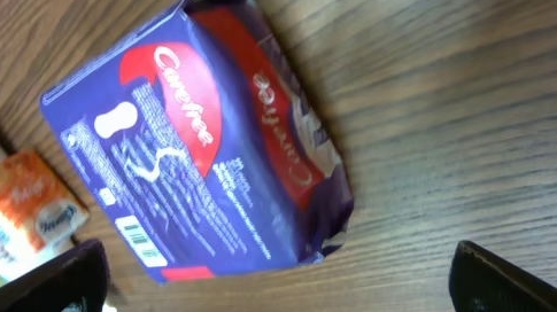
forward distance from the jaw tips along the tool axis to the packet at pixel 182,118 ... 50 mm.
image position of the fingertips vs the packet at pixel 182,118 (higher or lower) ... Lower.
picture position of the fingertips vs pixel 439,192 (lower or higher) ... Lower.
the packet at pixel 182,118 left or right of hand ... Left.
